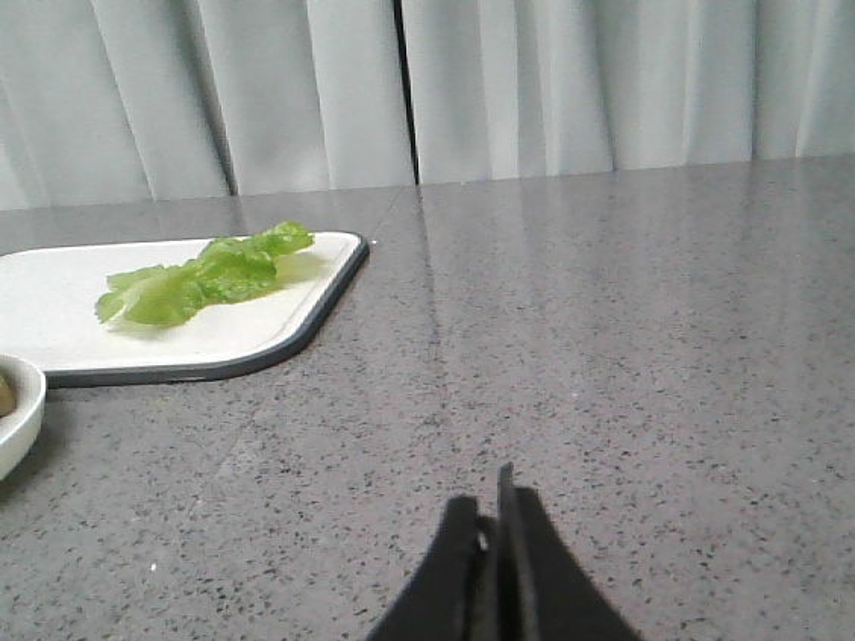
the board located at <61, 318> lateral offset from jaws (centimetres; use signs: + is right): -26.6
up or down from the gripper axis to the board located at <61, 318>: down
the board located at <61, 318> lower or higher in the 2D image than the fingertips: higher
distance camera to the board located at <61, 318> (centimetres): 46.8
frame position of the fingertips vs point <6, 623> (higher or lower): higher
